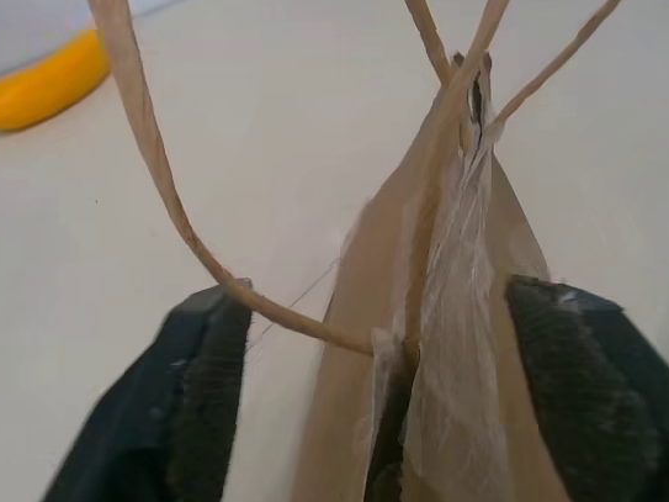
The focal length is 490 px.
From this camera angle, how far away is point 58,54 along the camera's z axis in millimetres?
415

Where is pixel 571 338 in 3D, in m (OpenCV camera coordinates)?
(0.037, 0.014, 0.076)

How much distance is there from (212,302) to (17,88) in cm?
39.8

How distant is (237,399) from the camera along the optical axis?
0.086 metres

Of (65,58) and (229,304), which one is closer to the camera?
(229,304)

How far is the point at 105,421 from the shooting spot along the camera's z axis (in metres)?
0.064

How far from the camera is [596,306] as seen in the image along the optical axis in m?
0.080

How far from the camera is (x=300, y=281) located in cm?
26.7

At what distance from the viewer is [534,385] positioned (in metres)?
0.089

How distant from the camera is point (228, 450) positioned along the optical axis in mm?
80

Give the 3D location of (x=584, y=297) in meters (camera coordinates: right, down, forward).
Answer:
(0.043, 0.008, 0.083)

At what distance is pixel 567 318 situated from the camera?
7.8 cm

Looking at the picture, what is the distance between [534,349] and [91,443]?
7.3 centimetres

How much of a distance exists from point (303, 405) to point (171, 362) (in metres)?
0.157

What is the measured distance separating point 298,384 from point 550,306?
159mm

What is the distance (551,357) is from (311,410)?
0.152m

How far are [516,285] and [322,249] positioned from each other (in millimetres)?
189

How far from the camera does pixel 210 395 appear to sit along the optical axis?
73 millimetres

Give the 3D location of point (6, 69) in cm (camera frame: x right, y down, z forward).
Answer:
(-30.8, -17.1, 46.1)
